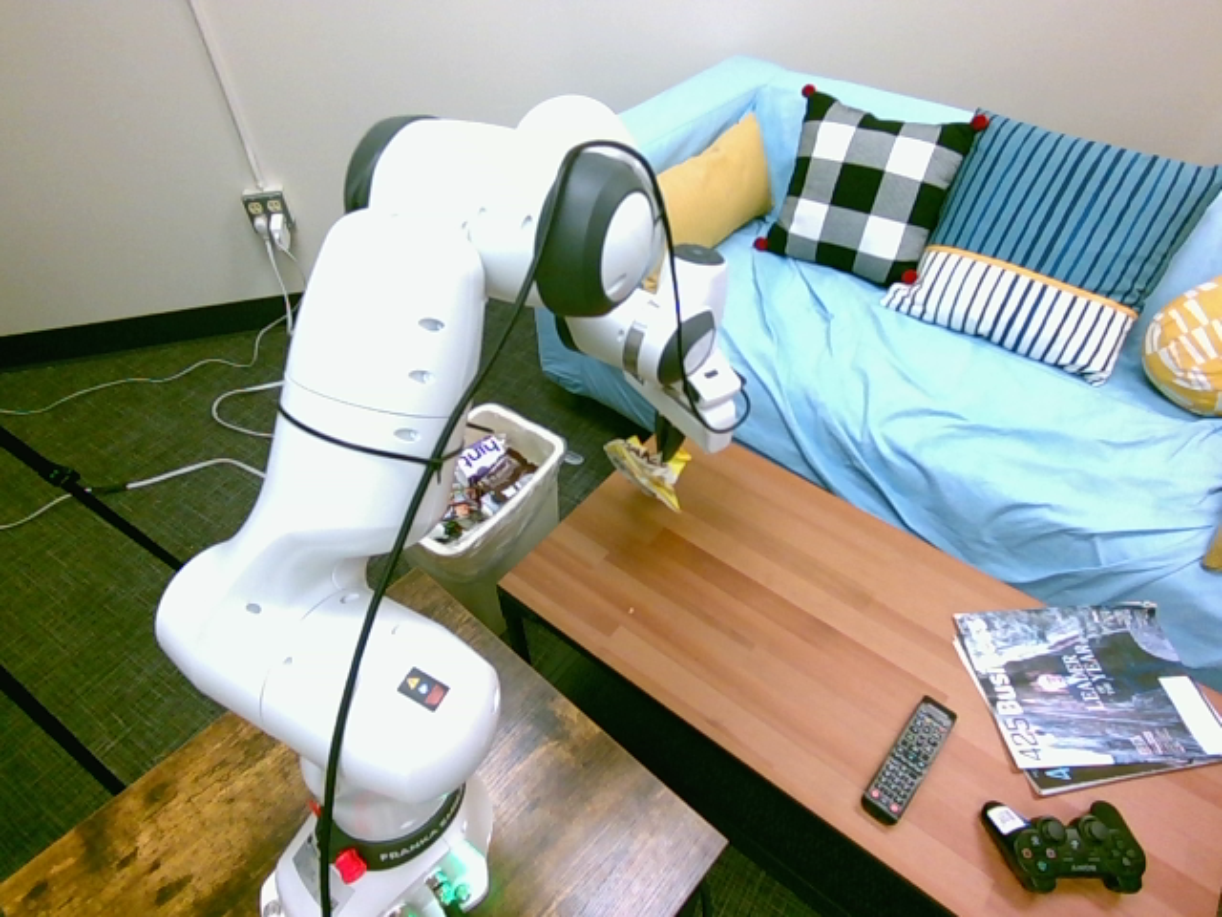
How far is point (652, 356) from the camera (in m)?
0.841
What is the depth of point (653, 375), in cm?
85.9
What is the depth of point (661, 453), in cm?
111.2
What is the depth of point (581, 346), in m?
0.888
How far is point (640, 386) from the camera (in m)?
1.079
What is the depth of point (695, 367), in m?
0.871
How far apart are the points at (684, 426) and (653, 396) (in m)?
0.072
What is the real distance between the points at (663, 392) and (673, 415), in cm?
3.5
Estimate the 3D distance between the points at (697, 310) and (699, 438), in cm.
20.2
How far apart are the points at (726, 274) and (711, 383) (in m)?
0.137
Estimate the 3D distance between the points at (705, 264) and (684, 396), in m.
0.182
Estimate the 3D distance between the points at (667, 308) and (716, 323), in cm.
6.9
